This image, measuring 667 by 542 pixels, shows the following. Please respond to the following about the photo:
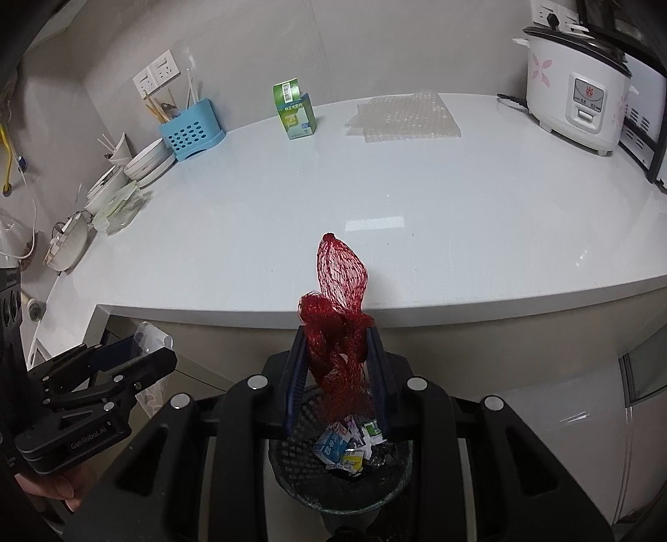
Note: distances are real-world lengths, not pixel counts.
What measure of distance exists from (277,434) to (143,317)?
1.140 ft

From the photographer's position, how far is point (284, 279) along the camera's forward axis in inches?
9.18

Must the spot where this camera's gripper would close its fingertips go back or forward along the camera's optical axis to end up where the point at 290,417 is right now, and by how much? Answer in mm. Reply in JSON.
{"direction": "back", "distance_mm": 62}

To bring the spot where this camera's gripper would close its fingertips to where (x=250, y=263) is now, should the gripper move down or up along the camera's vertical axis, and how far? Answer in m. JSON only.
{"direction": "up", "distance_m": 0.045}

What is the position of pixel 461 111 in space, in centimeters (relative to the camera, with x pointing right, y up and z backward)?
(23.8, 31.3, -39.1)

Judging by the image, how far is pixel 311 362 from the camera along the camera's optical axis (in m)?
0.106

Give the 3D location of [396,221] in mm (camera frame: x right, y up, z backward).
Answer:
(55, 49, -245)

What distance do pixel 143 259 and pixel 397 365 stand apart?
415 mm

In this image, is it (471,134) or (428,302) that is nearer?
(428,302)

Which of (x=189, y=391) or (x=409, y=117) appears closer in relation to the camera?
(x=409, y=117)

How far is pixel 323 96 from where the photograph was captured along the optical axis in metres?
0.518

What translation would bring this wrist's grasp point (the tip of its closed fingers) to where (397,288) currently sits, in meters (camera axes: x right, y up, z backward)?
(0.045, 0.023, -0.072)

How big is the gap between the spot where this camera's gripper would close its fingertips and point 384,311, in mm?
76

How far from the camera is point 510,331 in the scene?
254 mm

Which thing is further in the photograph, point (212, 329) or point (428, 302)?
point (212, 329)

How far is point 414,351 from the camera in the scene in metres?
0.319

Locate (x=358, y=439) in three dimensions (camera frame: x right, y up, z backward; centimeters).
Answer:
(5.0, -45.2, -58.4)

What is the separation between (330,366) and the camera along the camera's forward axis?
0.345ft

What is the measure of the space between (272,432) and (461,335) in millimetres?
263

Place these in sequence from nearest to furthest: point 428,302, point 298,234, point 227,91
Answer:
point 428,302, point 298,234, point 227,91

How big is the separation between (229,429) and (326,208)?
0.252m

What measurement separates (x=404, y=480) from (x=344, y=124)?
65.3 cm

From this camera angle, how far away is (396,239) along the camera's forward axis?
23.2cm

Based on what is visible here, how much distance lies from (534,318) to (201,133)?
766 millimetres

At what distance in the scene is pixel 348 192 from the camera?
290 millimetres

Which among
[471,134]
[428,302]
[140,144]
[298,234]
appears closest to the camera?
[428,302]

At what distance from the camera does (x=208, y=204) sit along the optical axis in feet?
1.186
